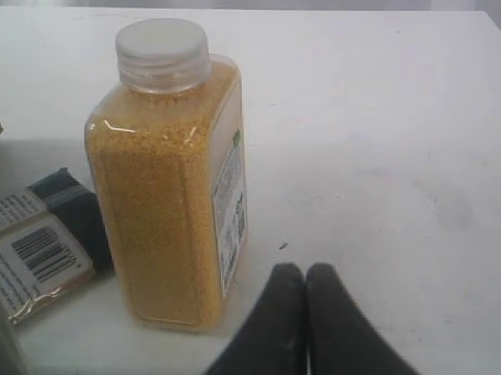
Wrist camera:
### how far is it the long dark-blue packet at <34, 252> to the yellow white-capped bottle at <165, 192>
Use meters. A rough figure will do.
0.13 meters

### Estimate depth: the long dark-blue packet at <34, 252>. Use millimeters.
322 millimeters

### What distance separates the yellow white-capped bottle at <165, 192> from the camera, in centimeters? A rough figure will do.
24 centimeters

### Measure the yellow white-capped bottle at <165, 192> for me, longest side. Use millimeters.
166 millimeters

